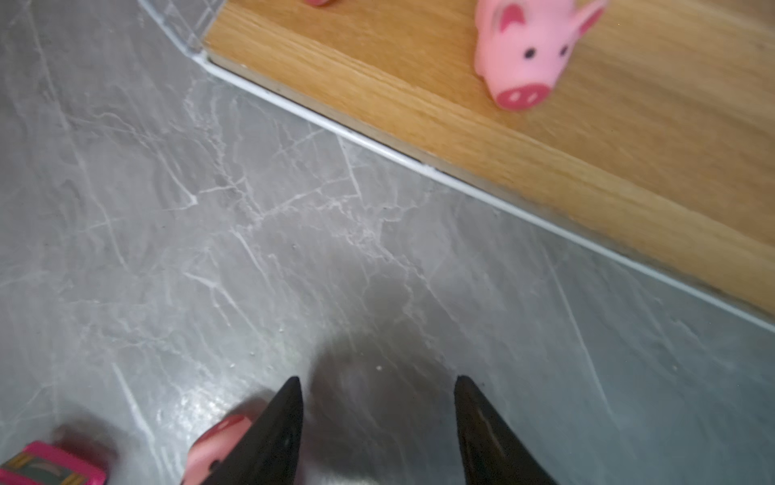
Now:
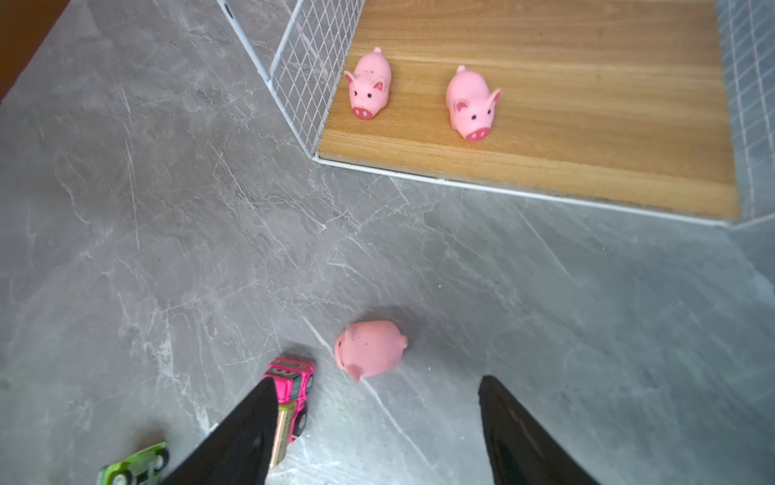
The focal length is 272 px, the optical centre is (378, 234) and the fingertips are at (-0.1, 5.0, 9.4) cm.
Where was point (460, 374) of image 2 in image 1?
out of view
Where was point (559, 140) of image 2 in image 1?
[663, 152]
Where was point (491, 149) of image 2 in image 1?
[535, 134]
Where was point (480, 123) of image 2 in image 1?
[537, 72]
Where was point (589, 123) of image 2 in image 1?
[724, 135]
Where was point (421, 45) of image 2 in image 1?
out of view
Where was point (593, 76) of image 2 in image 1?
[752, 45]
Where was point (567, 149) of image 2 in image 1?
[673, 174]
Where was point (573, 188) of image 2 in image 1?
[666, 253]
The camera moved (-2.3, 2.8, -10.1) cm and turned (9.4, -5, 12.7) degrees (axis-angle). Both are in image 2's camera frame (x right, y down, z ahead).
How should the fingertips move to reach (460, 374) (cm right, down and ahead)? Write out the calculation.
Same point in image 1: out of view, so can't triangulate
Depth ≈ 17.9 cm
Right of the camera ≈ 5.4 cm
Down from the camera ≈ 8.6 cm
Offset = (right, down, depth) − fingertips = (5.4, 8.6, 17.9) − (-0.1, 5.0, 9.4) = (5.5, 3.6, 8.5) cm
If I closed now, would that point be between the fingertips? no
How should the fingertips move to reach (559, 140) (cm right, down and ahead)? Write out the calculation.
Same point in image 1: (663, 152)
Lens distortion: small
With the camera's turn undone = (663, 152) rotated by (-9.4, 5, -12.7) degrees = (677, 128)
Shift in x = 677 − 559 = 118 px
Pixels from centre = 677 − 378 = 299 px
Depth = (focal length × move right − pixels from centre × move ahead) / shift = (272 × (-2.3) − 299 × (-10.1)) / 118 = (-625.6 − (-3019.9)) / 118 = 2394.3 / 118 = 20.3 cm
Right of the camera ≈ 13.5 cm
Down from the camera ≈ -6.6 cm
Offset = (right, down, depth) − fingertips = (13.5, -6.6, 20.3) − (-0.1, 5.0, 9.4) = (13.6, -11.6, 10.9) cm
If I closed now, would that point be between the fingertips? no
